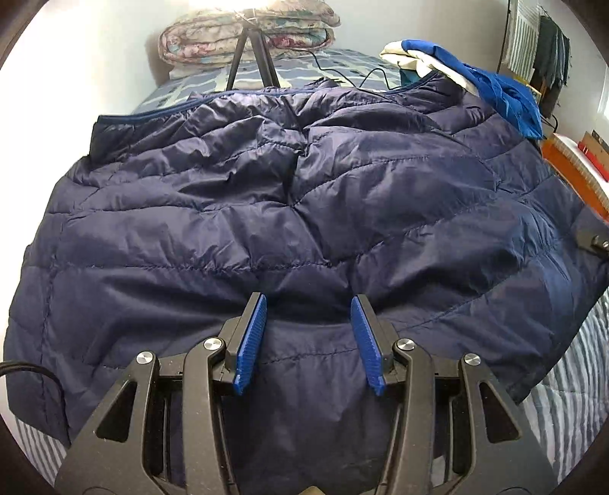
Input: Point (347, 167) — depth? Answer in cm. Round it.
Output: Approx. 17 cm
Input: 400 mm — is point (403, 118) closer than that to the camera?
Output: Yep
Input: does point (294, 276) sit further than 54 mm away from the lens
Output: Yep
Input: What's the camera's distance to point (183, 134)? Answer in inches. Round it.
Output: Approx. 9 in
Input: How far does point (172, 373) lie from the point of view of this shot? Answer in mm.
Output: Approx. 63 mm
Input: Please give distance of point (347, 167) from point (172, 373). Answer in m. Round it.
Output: Approx. 0.16 m
